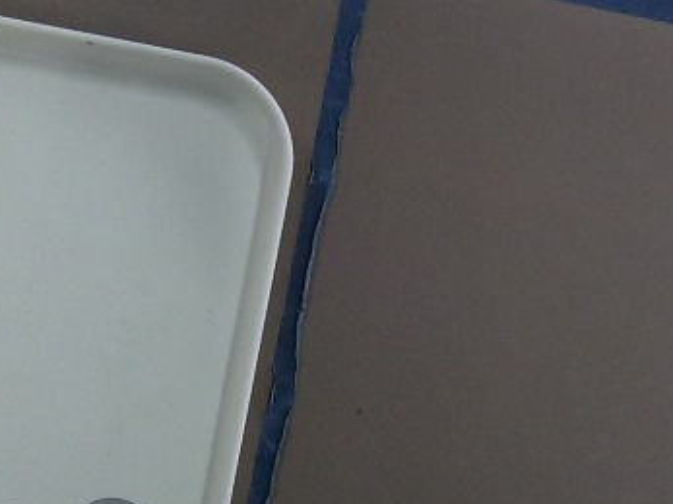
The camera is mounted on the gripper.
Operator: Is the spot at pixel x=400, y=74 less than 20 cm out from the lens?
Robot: no
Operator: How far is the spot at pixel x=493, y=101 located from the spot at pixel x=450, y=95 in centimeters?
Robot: 1.6
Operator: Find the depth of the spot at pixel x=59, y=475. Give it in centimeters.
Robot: 31.5
